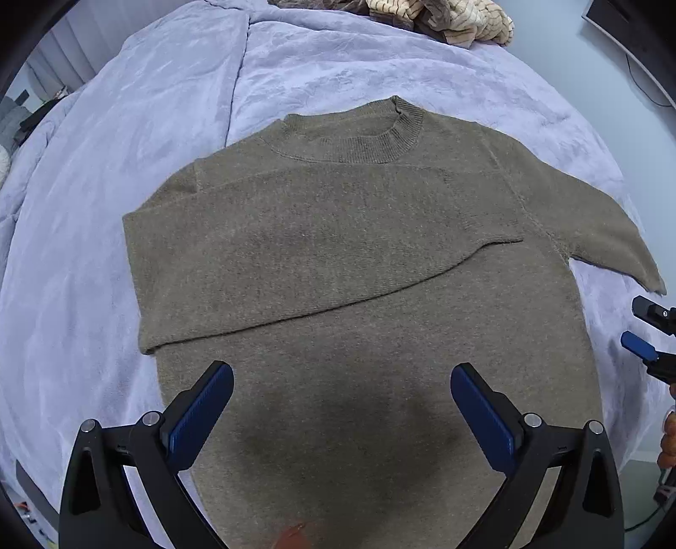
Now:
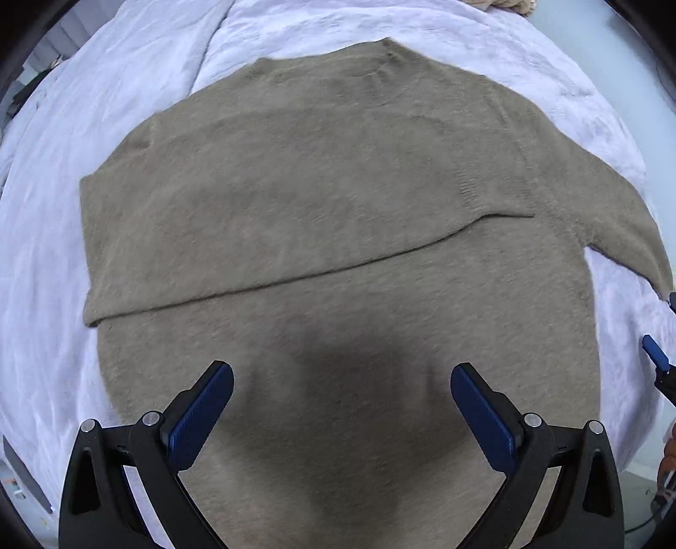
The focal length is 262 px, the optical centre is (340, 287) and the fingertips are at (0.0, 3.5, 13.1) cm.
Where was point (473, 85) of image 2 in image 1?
[467, 132]
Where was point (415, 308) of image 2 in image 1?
[438, 322]
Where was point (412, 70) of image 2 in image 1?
[417, 125]
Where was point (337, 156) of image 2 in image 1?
[368, 206]
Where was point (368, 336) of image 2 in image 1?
[405, 345]
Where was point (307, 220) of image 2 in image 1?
[352, 258]
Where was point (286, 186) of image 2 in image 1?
[332, 231]
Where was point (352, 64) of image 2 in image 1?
[370, 124]
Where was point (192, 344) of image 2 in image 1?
[259, 362]
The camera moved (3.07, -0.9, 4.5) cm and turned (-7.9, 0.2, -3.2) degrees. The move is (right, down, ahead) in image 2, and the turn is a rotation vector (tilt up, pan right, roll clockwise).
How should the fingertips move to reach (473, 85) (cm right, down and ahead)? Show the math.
Same point in image 1: (467, 132)
Lens distortion: too large to triangulate
Depth: about 17.1 cm
Right of the camera: about 13.0 cm
Down from the camera: about -19.7 cm
Offset = (right, down, depth) - fingertips = (13.0, -19.7, 17.1) - (0.0, 3.5, 13.1) = (13.0, -23.2, 4.0) cm
Between the fingers? no
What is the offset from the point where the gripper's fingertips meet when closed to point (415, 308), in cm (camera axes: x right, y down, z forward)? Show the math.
Same point in image 1: (438, 322)
Lens distortion: too large to triangulate
Depth: about 15.4 cm
Right of the camera: about 4.6 cm
Down from the camera: about 1.3 cm
Offset = (right, down, depth) - fingertips = (4.6, 1.3, 15.4) - (0.0, 3.5, 13.1) = (4.6, -2.2, 2.3) cm
Between the fingers? no
